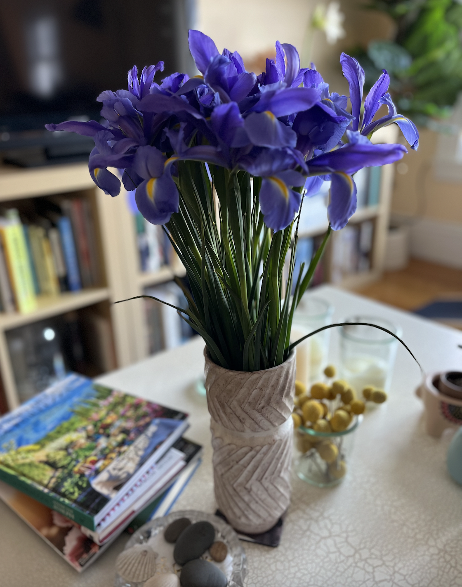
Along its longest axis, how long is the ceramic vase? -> Around 0.191 meters
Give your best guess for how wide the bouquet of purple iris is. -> Around 0.330 meters
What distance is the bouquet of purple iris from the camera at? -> Around 0.793 meters
